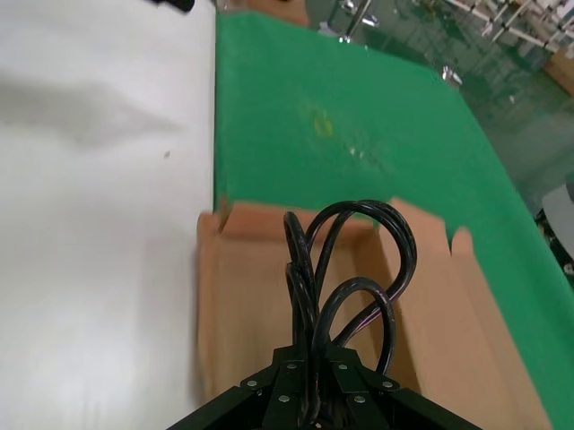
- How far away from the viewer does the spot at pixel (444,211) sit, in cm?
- Roughly 57.8cm from the viewpoint.
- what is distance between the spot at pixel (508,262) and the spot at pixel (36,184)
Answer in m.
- 0.661m or so.
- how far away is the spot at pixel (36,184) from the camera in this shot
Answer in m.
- 0.355m.
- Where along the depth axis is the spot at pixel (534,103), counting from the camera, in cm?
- I'd say 343.9cm.
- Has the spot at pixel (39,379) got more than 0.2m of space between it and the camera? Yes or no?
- Yes.
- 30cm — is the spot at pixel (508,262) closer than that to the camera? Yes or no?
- No.
